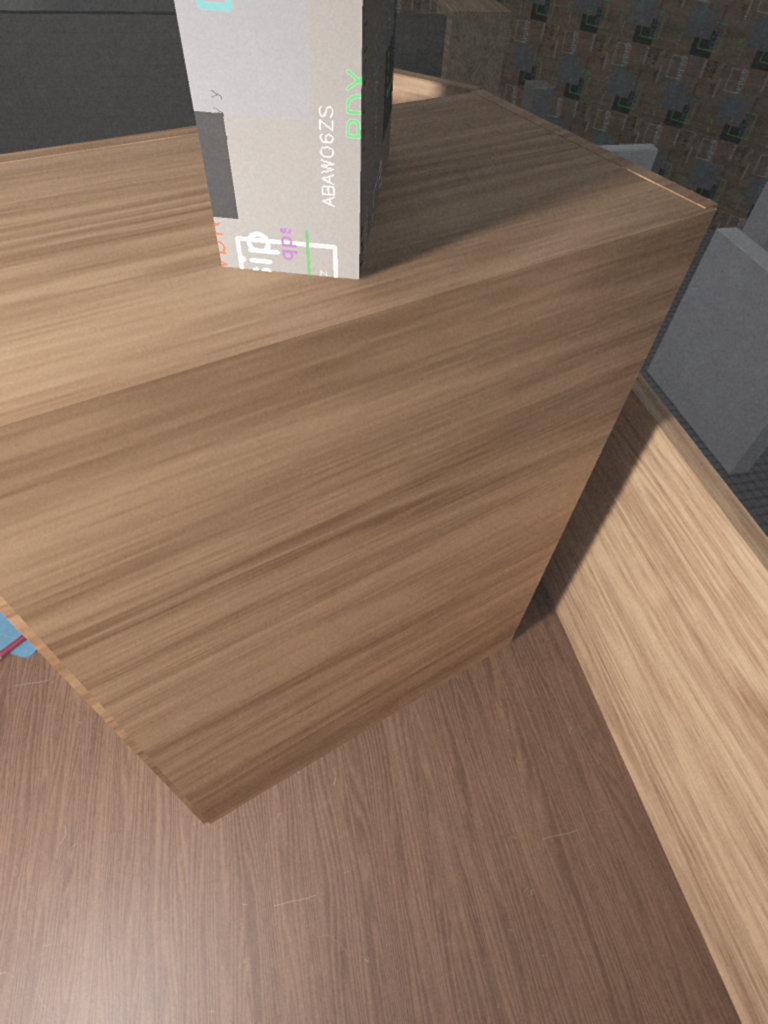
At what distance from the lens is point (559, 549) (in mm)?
741

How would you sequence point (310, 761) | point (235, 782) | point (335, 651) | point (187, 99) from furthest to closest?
1. point (187, 99)
2. point (310, 761)
3. point (235, 782)
4. point (335, 651)

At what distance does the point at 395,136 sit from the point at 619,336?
0.193 metres

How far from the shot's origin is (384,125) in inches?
11.88

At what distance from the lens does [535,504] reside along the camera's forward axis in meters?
0.474

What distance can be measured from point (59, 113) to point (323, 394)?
3.241 ft

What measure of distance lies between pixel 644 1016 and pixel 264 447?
2.024ft

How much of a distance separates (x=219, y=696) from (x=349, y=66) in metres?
0.369

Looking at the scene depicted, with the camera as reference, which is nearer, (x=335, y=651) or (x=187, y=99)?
(x=335, y=651)

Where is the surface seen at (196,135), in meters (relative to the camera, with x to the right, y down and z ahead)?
(-0.116, -0.233, 0.356)

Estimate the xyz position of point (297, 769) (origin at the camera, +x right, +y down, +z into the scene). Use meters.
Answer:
(-0.094, 0.281, 0.628)

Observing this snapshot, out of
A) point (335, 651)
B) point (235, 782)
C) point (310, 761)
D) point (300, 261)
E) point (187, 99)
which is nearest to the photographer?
point (300, 261)

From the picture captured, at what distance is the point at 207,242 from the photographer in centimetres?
27.3

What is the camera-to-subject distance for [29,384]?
0.669ft

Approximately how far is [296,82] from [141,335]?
10.6 centimetres

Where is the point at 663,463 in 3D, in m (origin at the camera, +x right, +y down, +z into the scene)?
(0.251, -0.044, 0.517)

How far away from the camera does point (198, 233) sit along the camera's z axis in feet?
0.913

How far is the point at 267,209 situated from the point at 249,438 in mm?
94

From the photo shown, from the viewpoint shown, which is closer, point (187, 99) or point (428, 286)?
point (428, 286)

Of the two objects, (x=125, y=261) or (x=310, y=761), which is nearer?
(x=125, y=261)

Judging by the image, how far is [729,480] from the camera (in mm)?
1965

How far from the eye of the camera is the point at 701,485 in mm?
474

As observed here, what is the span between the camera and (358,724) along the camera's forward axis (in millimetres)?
633
